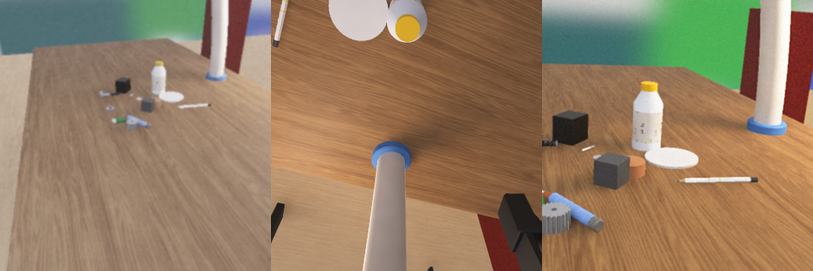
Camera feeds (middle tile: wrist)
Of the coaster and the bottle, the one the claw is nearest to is the bottle.
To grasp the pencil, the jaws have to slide left.
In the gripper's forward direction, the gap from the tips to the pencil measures 360 mm.
